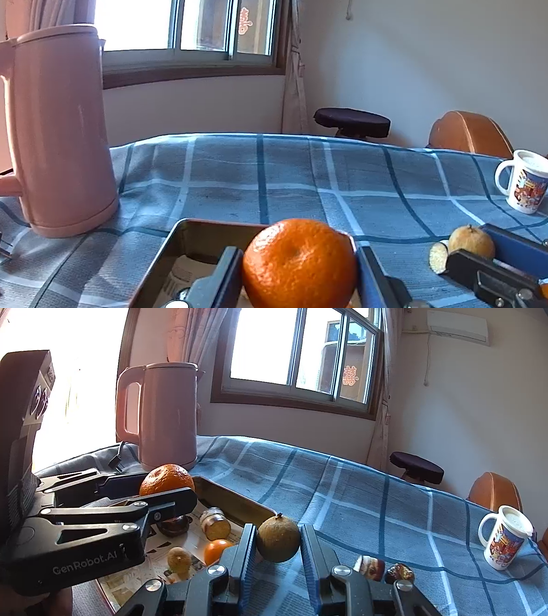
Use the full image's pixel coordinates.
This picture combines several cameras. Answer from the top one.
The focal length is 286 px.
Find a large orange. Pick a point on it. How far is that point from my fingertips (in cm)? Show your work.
Where the fingertips would meet: pixel (297, 255), depth: about 13.1 cm
Large orange: pixel (300, 273), depth: about 9.8 cm
Forward = object depth - fingertip depth = 9.8 - 13.1 = -3.3 cm
Right of the fingertips: about 0.1 cm
Down from the fingertips: about -0.2 cm
Distance = sqrt(forward^2 + right^2 + down^2) = sqrt((-3.3)^2 + 0.1^2 + (-0.2)^2) = 3.3 cm
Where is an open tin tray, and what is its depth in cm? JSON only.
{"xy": [195, 235], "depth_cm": 23.7}
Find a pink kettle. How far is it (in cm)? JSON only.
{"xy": [59, 133], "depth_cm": 21.9}
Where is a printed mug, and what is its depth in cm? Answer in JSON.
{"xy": [525, 186], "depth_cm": 39.3}
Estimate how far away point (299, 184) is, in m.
0.388
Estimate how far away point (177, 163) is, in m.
0.379
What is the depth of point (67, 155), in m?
0.233
